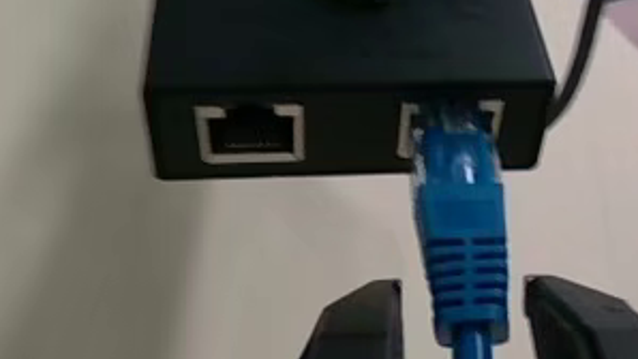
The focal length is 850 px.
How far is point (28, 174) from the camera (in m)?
0.26
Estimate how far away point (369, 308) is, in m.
0.09
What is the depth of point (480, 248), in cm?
10.8
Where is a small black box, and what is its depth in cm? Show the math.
Location: (275, 77)
Endpoints: (150, 40), (542, 40)
Apparent size = 542 - 150 = 392 px
Real size ~ 6.0 cm
Distance from the camera = focal length * real size / apparent size = 850 * 6.0 / 392 = 13.0 cm
